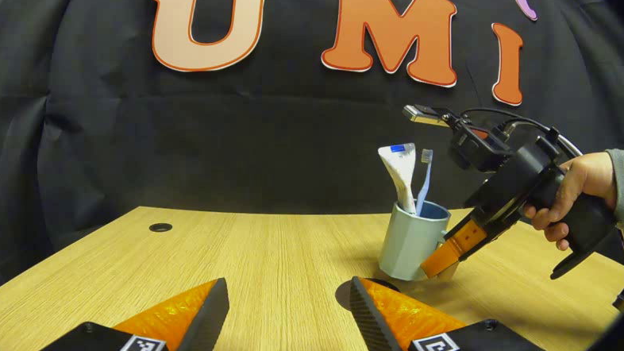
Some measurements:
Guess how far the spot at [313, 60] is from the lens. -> That's 19.9 in.
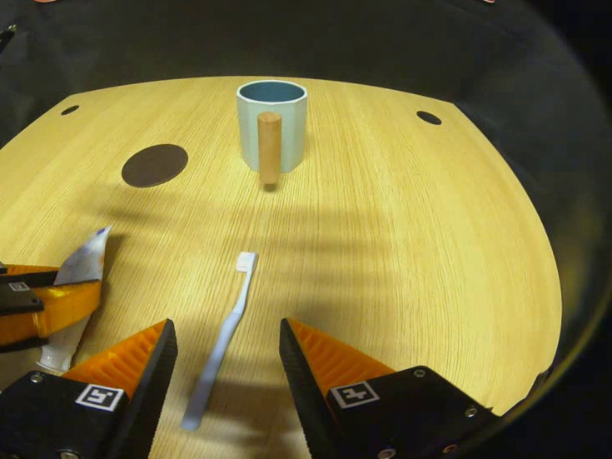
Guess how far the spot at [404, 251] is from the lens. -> That's 11.5 in.
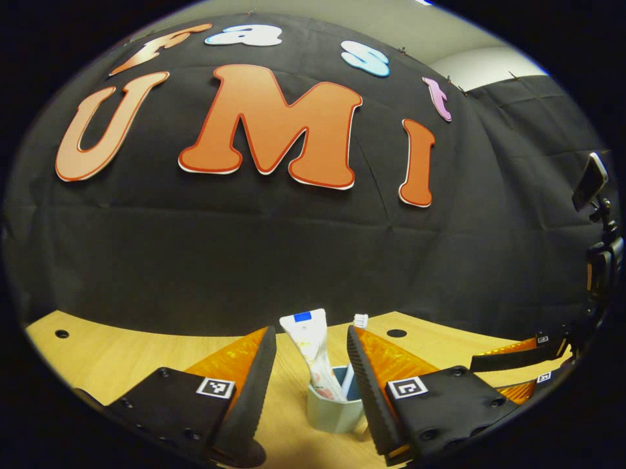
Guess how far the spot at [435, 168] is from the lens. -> That's 23.3 in.
